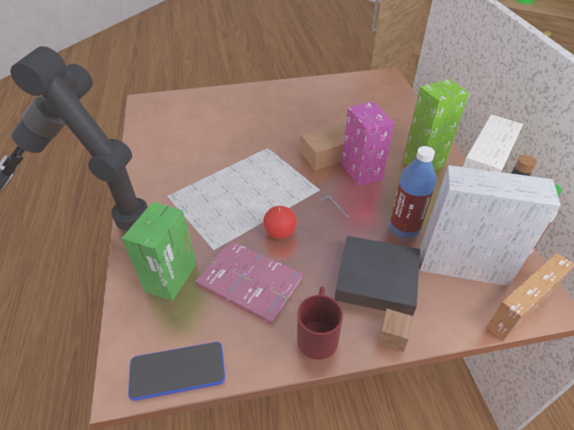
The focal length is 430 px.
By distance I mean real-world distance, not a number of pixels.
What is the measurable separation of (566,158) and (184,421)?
1235mm

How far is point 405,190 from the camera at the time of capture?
2.793 ft

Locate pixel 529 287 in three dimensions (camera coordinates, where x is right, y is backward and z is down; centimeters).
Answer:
(41.6, -74.1, 12.3)

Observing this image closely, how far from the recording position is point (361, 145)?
96.8cm

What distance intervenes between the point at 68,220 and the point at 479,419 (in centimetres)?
175.5

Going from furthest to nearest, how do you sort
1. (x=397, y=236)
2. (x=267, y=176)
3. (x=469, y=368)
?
(x=469, y=368)
(x=267, y=176)
(x=397, y=236)

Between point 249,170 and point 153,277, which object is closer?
point 153,277

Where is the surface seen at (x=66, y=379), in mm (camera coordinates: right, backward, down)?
(-717, -1407, 535)

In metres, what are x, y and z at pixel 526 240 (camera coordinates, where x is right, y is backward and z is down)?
(0.414, -0.749, 0.044)

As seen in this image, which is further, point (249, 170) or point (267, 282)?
point (249, 170)

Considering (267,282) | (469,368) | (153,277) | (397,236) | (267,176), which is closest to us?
(153,277)

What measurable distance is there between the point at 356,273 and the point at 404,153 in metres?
0.415

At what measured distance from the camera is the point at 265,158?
112.2 cm

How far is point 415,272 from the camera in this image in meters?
0.823

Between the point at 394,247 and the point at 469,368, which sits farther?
the point at 469,368

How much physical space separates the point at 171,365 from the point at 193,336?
0.211ft

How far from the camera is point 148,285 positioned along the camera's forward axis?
814 millimetres

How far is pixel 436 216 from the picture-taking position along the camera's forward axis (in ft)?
2.567

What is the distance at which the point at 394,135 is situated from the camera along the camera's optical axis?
1.186m

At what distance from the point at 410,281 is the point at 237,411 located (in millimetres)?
809

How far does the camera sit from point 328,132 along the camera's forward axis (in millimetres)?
1102

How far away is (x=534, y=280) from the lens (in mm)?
750

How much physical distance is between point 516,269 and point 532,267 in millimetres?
98
